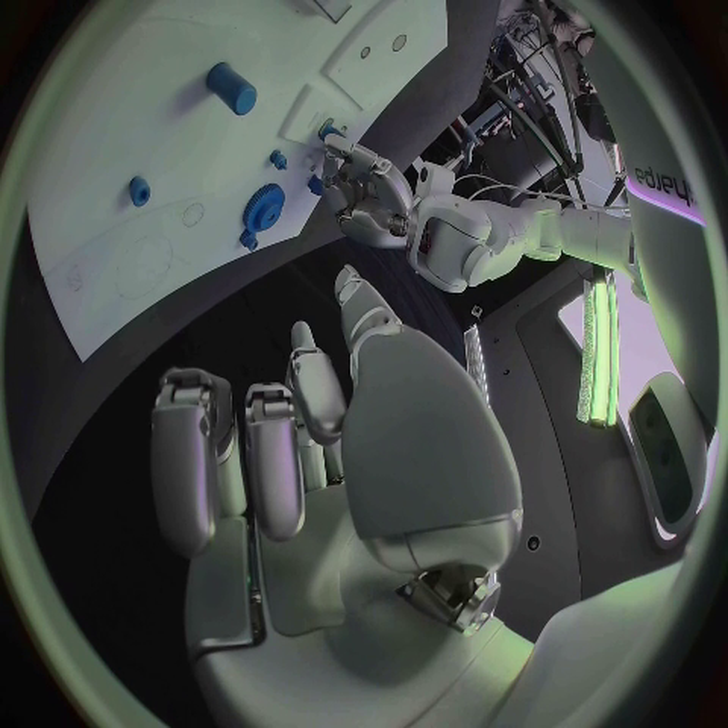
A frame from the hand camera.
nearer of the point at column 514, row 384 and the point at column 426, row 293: The point at column 514, row 384.
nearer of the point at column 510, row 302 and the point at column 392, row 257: The point at column 392, row 257.
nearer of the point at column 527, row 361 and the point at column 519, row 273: The point at column 527, row 361.
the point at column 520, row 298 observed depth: 2.31 meters.
